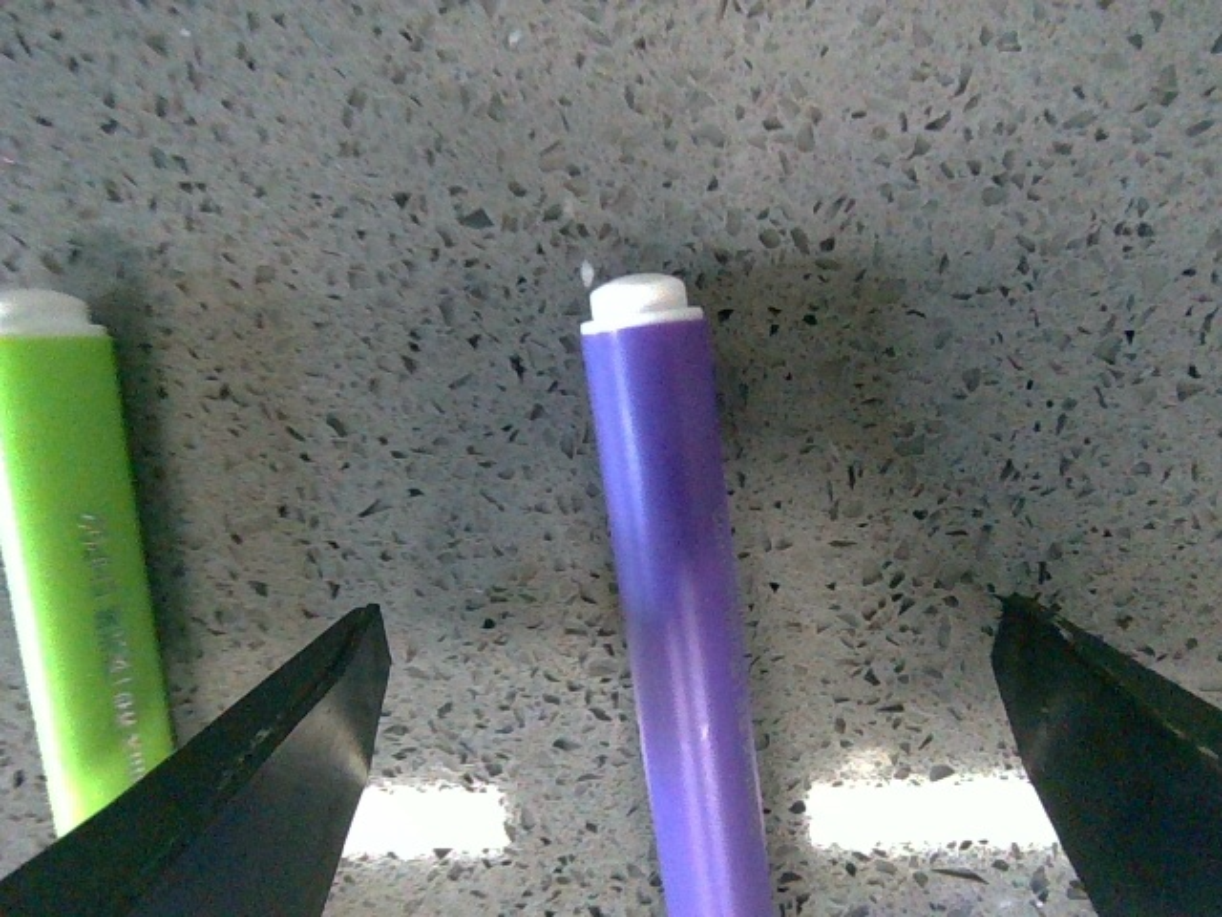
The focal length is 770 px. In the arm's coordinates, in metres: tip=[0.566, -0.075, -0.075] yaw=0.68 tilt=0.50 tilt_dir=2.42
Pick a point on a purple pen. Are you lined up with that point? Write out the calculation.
Purple pen: at (678, 612)
Spot straight below the gripper: (677, 629)
Offset right in the picture ≈ 0.000 m
Offset up in the picture ≈ 0.004 m
Picture right, in the arm's axes = (cos(yaw), sin(yaw)) = (cos(0.68), sin(0.68)) = (0.778, 0.629)
Picture up, in the arm's axes = (-sin(yaw), cos(yaw)) = (-0.629, 0.778)
Move = offset right × picture right + offset up × picture up = 0.000 × (0.778, 0.629) + 0.004 × (-0.629, 0.778) = (-0.003, 0.003) m
Goal = tip + move = (0.566, -0.075) + (-0.003, 0.003) = (0.563, -0.072) m
Distance to move = √((-0.003)² + 0.003²) = 0.004 m
Lined up (within 0.02 m)? 0.004 < 0.02, so yes
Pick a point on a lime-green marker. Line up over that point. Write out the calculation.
Lime-green marker: at (83, 554)
Spot straight below the gripper: (677, 629)
Offset right in the picture ≈ -0.079 m
Offset up in the picture ≈ 0.009 m
Picture right, in the arm's axes = (cos(yaw), sin(yaw)) = (cos(0.68), sin(0.68)) = (0.778, 0.629)
Picture up, in the arm's axes = (-sin(yaw), cos(yaw)) = (-0.629, 0.778)
Move = offset right × picture right + offset up × picture up = -0.079 × (0.778, 0.629) + 0.009 × (-0.629, 0.778) = (-0.067, -0.043) m
Goal = tip + move = (0.566, -0.075) + (-0.067, -0.043) = (0.499, -0.118) m
Distance to move = √((-0.067)² + (-0.043)²) = 0.080 m
Lined up before moving (within 0.02 m)? 0.080 ≥ 0.02, so no
